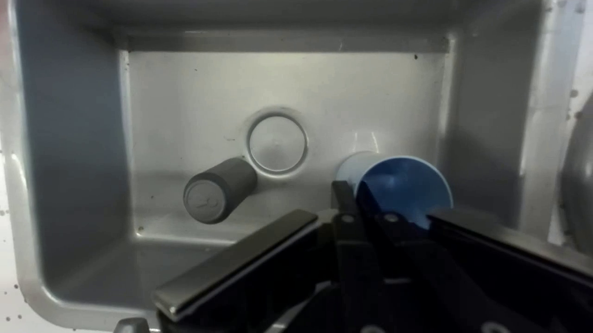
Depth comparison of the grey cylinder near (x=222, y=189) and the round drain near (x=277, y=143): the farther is the round drain.
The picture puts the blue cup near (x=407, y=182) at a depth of 19 cm.
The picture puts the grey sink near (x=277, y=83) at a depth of 22 cm.
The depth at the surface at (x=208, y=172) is 18 cm.
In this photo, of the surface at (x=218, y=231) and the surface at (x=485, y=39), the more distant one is the surface at (x=218, y=231).
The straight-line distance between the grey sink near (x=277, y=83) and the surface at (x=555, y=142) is 15 cm.
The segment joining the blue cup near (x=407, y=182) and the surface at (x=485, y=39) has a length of 8 cm.
